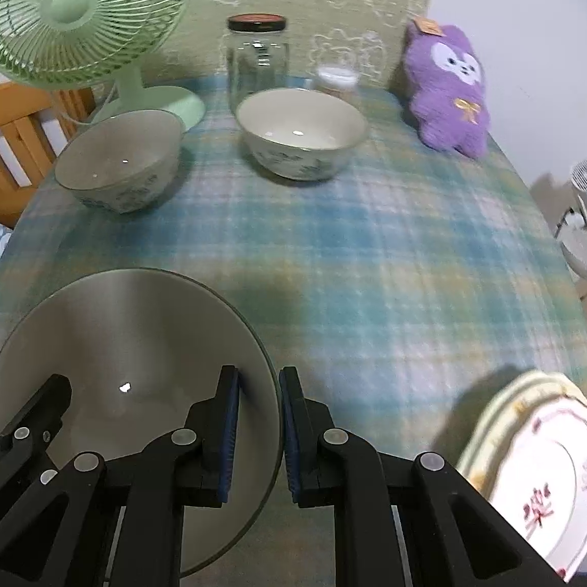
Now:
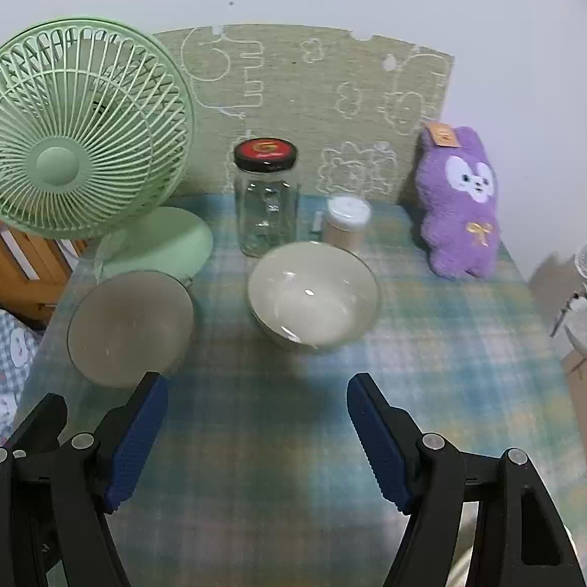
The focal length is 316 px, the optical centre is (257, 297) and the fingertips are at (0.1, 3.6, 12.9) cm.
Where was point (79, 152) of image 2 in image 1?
out of view
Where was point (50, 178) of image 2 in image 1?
[62, 17]
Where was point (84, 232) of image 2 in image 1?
[86, 73]
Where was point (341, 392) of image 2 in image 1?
[336, 220]
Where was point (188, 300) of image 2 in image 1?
[178, 142]
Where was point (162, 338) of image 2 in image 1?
[151, 166]
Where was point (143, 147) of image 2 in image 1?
out of view
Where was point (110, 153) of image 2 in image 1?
out of view
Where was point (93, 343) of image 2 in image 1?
[81, 172]
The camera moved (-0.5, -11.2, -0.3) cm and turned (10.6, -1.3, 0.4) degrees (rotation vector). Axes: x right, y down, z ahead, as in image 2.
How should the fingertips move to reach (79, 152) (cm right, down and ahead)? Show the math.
Match in image 1: out of view, so can't triangulate
Depth ≈ 18.2 cm
Right of the camera ≈ -12.7 cm
Down from the camera ≈ -10.4 cm
From the fingertips = (right, down, depth) - fingertips = (-12.7, -10.4, 18.2) - (0.1, 3.6, 12.9) = (-12.8, -14.0, 5.3) cm
If I closed now, would that point be between the fingertips? no
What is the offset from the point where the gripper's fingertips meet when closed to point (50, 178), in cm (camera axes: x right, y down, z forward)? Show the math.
Match in image 1: (62, 17)
Lens distortion: too large to triangulate
Depth ≈ 18.8 cm
Right of the camera ≈ -15.5 cm
Down from the camera ≈ -9.0 cm
From the fingertips = (right, down, depth) - fingertips = (-15.5, -9.0, 18.8) - (0.1, 3.6, 12.9) = (-15.6, -12.6, 5.9) cm
If I closed now, would that point be between the fingertips? no
